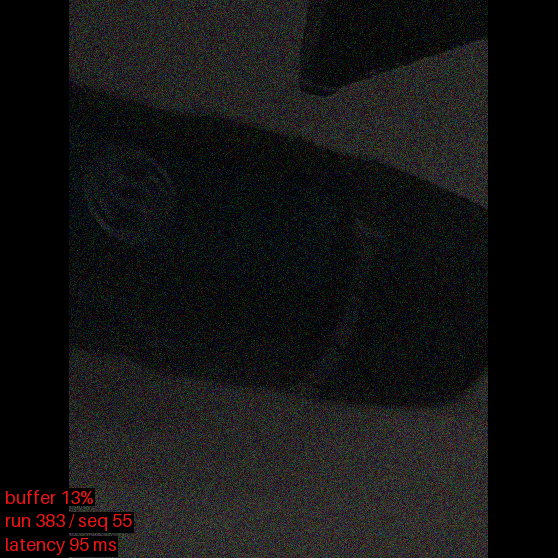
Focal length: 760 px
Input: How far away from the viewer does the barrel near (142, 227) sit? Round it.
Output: 9 cm
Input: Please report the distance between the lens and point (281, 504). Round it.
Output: 13 cm
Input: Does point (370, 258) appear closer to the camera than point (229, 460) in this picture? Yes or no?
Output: yes
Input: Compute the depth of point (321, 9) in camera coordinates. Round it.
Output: 10 cm
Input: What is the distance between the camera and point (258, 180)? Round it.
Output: 9 cm
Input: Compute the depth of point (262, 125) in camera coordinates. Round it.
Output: 11 cm
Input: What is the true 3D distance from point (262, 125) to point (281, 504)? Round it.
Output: 7 cm
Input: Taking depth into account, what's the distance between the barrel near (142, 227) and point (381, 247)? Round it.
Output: 3 cm
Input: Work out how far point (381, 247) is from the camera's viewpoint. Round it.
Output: 10 cm
